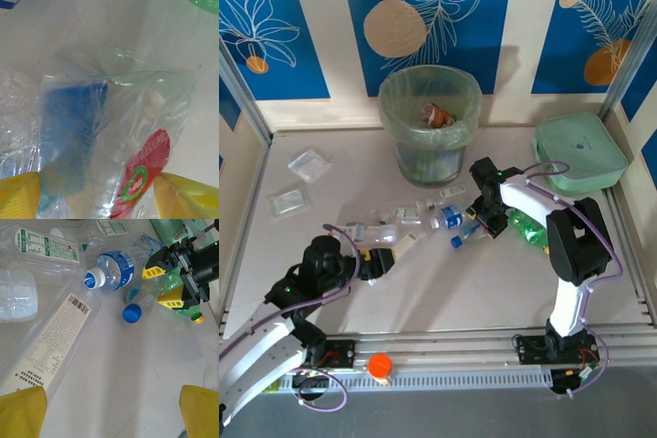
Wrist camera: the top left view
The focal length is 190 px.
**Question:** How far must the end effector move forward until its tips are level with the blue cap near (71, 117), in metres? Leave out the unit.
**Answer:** 0.007

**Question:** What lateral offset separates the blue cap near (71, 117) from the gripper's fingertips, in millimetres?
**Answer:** left by 12

